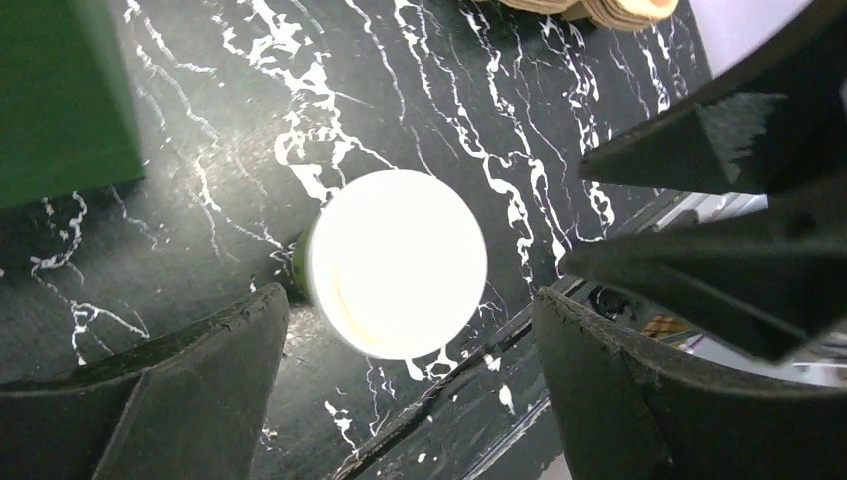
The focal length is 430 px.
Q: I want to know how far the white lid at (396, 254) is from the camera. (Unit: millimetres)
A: approx. 192 millimetres
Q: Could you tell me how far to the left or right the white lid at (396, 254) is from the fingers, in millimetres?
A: 6 millimetres to the left
